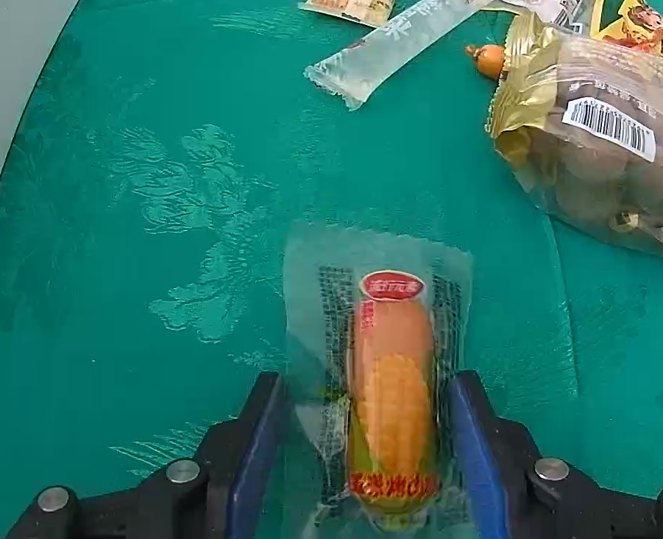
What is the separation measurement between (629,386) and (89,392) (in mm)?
180

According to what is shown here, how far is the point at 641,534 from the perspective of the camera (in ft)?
0.187

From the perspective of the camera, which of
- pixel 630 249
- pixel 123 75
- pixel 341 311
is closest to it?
pixel 341 311

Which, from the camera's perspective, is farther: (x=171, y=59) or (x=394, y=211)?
(x=171, y=59)

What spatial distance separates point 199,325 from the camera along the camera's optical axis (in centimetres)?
13.4

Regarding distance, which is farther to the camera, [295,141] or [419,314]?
[295,141]

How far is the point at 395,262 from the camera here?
0.142 meters

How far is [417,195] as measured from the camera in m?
0.158

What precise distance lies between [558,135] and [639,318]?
80 mm

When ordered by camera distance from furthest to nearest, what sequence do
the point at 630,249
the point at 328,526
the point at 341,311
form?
the point at 630,249, the point at 341,311, the point at 328,526

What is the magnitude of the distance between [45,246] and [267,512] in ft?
0.387

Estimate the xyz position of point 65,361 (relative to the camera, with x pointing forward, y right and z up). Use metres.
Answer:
(0.126, -0.086, -0.029)

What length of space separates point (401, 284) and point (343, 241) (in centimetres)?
3.1

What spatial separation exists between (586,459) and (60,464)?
16.6 cm

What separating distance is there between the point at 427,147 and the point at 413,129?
1.0 centimetres

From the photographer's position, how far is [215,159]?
0.524 ft

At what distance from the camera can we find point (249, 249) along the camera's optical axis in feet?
0.477

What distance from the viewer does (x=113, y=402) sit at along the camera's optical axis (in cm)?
12.2

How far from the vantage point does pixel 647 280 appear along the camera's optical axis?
0.149 m

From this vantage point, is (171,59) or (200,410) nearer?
(200,410)

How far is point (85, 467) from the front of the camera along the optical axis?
0.113 metres

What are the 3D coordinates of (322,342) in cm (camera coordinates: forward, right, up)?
(13.1, -0.3, -2.1)

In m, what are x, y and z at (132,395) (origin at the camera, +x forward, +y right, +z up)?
(0.124, -0.060, -0.037)
